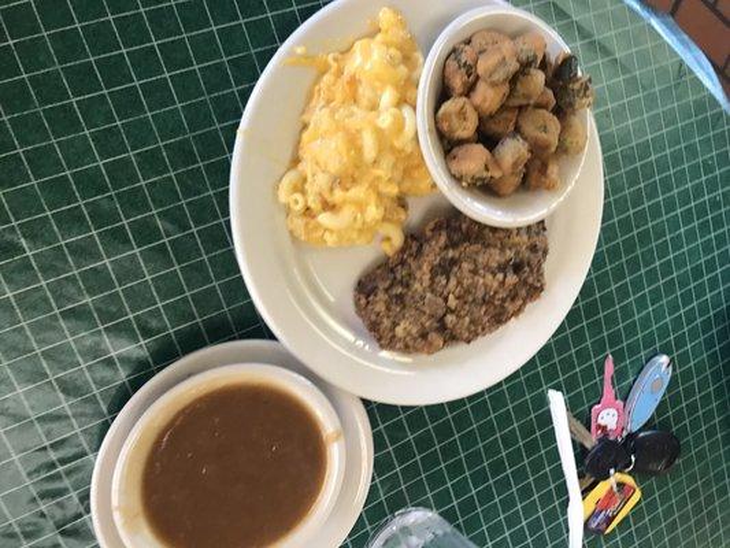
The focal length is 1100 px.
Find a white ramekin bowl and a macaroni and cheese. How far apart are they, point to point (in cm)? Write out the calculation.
White ramekin bowl: pixel (430, 140), depth ≈ 69.3 cm
Macaroni and cheese: pixel (358, 143), depth ≈ 70.3 cm
Difference in the image plane ≈ 4.6 cm
Depth difference = 70.3 − 69.3 = 1.0 cm
Straight-line distance = √(difference in the image plane² + depth difference²) = √(4.6² + 1.0²) = 4.7 cm
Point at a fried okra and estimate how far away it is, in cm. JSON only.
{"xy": [511, 111], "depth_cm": 71.7}
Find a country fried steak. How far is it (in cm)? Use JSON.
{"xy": [452, 284], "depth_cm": 73.7}
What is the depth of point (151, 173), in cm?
72.8
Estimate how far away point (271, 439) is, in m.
0.722
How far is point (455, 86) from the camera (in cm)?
69.7
